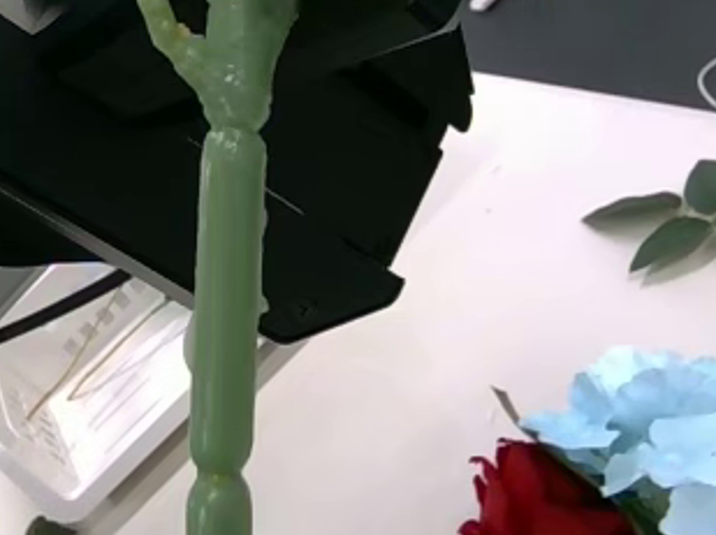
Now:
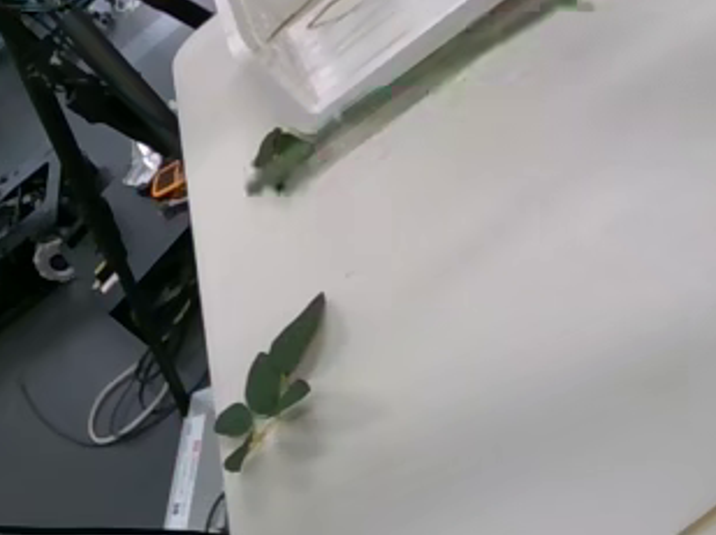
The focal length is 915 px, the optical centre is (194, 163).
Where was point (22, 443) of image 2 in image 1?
out of view
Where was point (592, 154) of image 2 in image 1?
[326, 524]
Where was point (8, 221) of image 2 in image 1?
out of view
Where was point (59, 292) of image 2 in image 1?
out of view
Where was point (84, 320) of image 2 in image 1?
out of view
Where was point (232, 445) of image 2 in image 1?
out of view
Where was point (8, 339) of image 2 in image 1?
out of view
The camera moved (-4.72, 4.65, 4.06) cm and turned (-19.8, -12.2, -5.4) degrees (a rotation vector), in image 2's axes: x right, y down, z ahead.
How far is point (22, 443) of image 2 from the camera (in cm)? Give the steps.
Same point in image 1: out of view, so can't triangulate
Estimated depth: about 223.2 cm
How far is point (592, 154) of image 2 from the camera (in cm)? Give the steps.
Same point in image 1: (326, 524)
Lens distortion: small
Without the rotation = (326, 524) rotated by (19.8, 12.2, 5.4) degrees = (498, 218)
Parallax in x = 498 - 592 = -94 px
Pixels from centre = 498 - 194 = 304 px
Depth = (focal length * move right - pixels from centre * move ahead) / parallax = (915 * (-4.72) - 304 * 4.06) / (-94) = (-4318.8 - 1234.24) / (-94) = -5553.04 / (-94) = 59.1 cm
